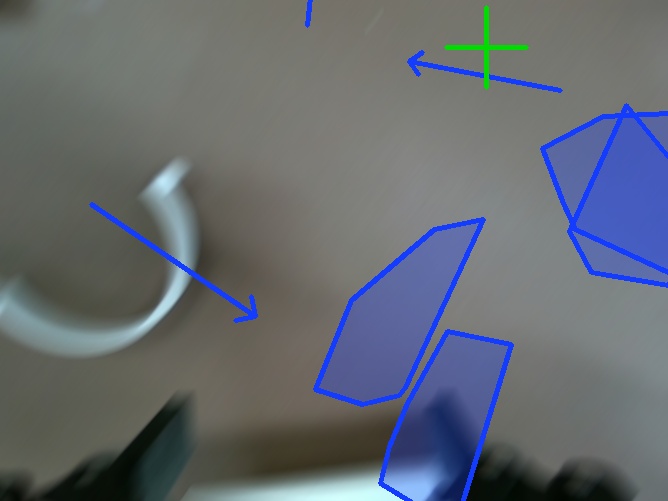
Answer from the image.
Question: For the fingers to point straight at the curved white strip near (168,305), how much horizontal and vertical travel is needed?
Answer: Left 12.9 cm / up 0.6 cm

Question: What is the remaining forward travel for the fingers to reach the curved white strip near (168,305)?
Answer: Approximately 16.9 cm

